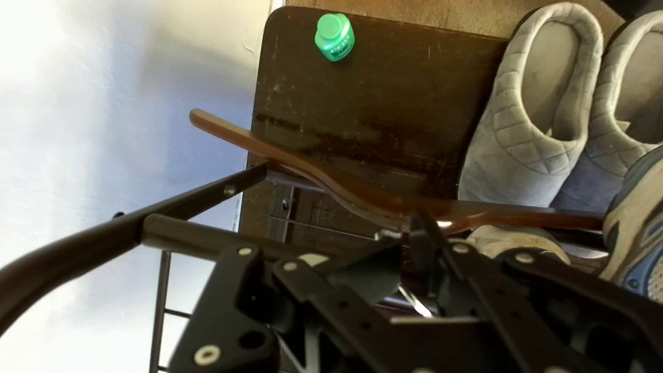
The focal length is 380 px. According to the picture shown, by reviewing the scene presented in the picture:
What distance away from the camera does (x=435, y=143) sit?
45.0 cm

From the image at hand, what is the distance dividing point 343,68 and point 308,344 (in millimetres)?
384

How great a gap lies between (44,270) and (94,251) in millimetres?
19

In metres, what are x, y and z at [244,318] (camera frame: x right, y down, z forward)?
(-0.022, 0.032, 0.093)

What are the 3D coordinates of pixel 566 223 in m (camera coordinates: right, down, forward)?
(0.181, 0.027, 0.296)

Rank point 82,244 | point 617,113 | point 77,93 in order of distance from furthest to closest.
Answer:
point 77,93 → point 617,113 → point 82,244

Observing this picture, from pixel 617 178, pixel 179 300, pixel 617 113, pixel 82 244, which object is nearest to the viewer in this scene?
pixel 82 244

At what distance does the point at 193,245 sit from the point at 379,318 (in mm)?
96

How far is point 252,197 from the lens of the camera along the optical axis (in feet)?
1.596

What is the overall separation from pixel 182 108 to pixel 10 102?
1.174ft

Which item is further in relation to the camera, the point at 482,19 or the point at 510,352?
the point at 482,19

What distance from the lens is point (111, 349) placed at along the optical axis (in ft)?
2.370

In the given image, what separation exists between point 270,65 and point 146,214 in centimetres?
33.2

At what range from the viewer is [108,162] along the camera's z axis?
0.592 meters

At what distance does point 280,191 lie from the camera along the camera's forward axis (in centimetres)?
46.6

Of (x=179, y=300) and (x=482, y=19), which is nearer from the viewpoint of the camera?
(x=179, y=300)

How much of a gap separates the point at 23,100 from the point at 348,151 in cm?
37.9

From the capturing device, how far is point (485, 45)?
0.423 m

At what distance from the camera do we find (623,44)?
374mm

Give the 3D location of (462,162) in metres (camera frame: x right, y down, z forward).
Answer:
(0.150, -0.031, 0.443)

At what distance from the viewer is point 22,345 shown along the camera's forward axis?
51.8 centimetres

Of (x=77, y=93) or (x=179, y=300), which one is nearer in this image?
(x=77, y=93)

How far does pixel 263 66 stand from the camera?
1.498 ft
